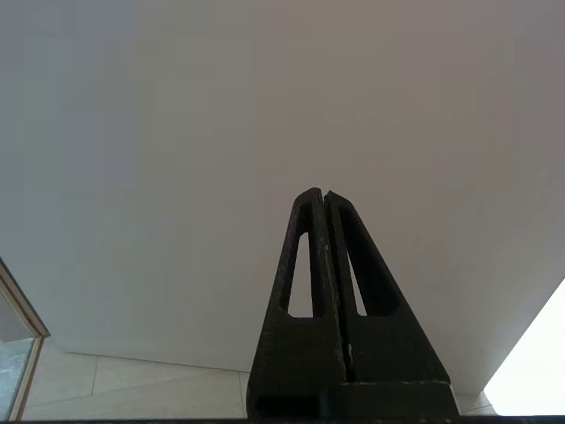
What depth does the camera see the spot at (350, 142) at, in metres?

I'd say 0.472 m.

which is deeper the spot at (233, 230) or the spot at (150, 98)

The more distant is the spot at (233, 230).

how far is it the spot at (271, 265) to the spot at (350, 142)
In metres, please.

Estimated: 0.254 m.

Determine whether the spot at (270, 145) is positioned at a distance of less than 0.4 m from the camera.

No.

